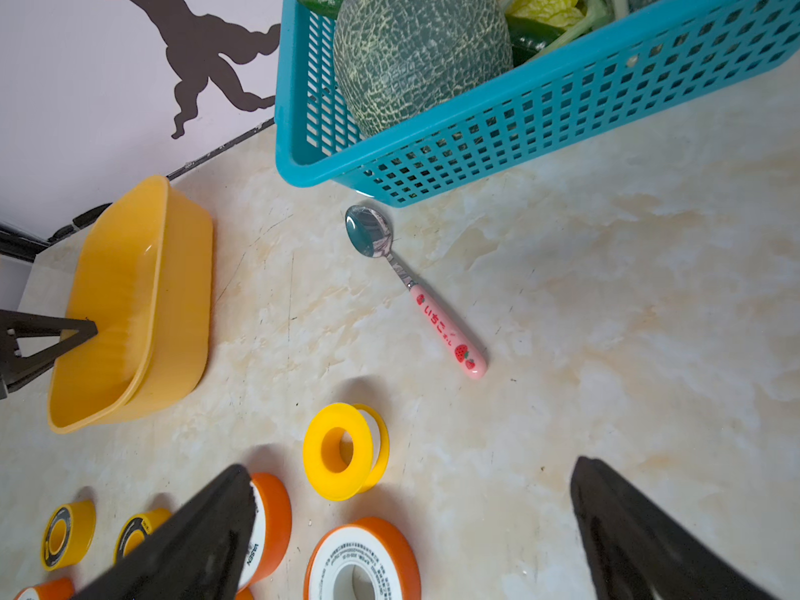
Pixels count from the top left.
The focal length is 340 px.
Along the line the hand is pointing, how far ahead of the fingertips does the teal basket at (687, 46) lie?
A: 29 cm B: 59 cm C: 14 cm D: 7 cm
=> C
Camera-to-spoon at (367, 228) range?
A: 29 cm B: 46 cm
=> A
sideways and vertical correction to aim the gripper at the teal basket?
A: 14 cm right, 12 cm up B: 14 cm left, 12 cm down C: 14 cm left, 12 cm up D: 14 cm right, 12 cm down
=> A
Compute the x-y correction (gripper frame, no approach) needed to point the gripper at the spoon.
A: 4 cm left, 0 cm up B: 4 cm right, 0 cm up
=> A
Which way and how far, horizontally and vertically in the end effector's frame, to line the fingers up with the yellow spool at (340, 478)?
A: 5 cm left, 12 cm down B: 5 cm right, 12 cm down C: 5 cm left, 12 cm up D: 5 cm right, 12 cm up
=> A
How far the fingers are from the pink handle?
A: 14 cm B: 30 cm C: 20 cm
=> A
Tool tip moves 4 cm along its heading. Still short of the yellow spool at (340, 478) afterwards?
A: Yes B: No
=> A
